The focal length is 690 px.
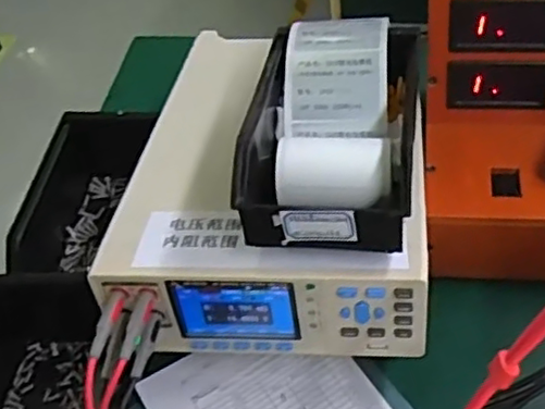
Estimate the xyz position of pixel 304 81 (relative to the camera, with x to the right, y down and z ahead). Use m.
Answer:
(0.022, -0.085, 0.474)

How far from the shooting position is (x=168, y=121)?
573mm

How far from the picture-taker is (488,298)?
54.7 centimetres

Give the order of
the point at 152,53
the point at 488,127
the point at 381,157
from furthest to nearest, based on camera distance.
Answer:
the point at 152,53 → the point at 488,127 → the point at 381,157

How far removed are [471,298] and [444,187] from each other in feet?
0.333

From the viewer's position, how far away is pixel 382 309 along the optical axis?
43.2 centimetres

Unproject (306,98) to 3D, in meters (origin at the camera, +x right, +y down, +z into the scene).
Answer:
(0.023, -0.073, 0.471)

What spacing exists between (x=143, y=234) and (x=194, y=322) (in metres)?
0.068

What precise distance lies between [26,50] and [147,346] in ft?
7.023

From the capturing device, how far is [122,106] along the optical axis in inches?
30.01

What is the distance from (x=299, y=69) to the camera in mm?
478

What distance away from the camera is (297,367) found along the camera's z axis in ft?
1.715

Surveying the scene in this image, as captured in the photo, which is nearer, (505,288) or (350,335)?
(350,335)

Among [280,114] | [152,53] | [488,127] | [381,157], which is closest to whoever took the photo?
[381,157]

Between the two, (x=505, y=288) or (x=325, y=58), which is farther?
(x=505, y=288)

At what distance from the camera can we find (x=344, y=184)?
0.424 meters

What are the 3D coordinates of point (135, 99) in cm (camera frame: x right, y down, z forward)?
(-14.8, -11.4, 76.9)

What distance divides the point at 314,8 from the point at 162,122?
1.809 metres

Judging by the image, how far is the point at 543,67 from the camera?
506 mm

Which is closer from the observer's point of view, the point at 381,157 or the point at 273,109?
the point at 381,157

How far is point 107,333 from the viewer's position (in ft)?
1.434

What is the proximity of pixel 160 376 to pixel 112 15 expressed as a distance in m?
2.294
